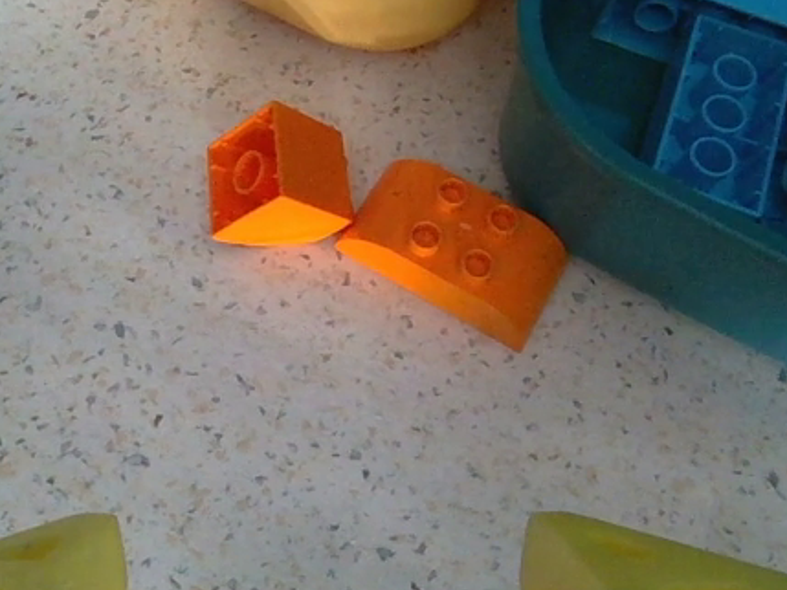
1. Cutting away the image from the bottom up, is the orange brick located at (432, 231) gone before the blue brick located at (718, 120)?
yes
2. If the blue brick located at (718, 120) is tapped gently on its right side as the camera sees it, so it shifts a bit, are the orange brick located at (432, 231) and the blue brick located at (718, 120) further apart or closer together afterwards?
closer together
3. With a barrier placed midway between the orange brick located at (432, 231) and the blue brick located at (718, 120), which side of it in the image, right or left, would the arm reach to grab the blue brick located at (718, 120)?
right
